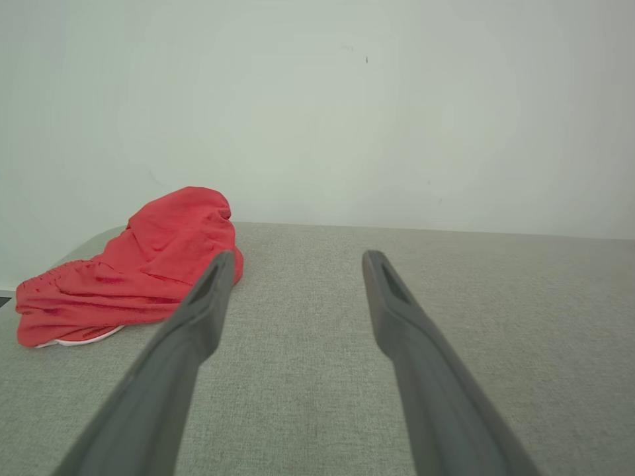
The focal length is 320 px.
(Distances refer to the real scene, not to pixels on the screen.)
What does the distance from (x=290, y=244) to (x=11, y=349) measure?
0.30 m

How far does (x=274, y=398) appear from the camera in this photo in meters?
0.22

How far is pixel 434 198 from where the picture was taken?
26.37 inches

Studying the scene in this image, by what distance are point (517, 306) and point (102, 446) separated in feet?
1.20

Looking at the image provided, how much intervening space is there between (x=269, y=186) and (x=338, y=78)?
0.23 m

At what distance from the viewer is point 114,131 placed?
0.59m

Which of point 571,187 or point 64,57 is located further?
point 571,187

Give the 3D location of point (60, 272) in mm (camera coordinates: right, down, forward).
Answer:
(-243, 32, 279)

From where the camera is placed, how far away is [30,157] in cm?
59.6

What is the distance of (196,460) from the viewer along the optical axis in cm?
18.0

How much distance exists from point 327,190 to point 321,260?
0.30m

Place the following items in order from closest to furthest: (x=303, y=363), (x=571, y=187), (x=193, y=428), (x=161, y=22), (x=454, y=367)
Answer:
(x=454, y=367), (x=193, y=428), (x=303, y=363), (x=161, y=22), (x=571, y=187)

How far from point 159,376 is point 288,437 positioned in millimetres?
166

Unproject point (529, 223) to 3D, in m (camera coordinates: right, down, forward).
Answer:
(0.449, -0.031, 0.701)

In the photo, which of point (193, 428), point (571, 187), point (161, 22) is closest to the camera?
point (193, 428)

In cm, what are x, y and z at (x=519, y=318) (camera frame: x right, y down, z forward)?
(19.2, 7.7, 31.0)

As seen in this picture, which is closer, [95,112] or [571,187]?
[95,112]

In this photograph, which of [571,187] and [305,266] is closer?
[305,266]

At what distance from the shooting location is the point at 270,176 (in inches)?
25.04

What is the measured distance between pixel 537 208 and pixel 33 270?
3.735ft

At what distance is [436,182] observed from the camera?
65.7 cm

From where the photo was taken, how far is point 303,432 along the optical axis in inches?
7.89

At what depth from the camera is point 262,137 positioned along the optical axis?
1.992 feet
